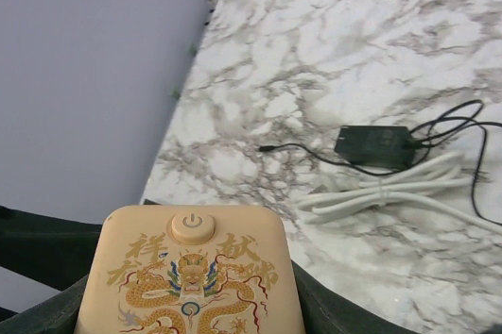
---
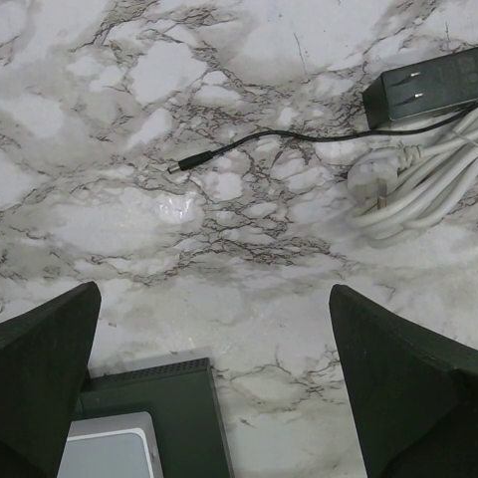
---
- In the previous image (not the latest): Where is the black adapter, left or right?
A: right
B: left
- A: right
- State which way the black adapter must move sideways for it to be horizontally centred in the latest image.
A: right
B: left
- B: left
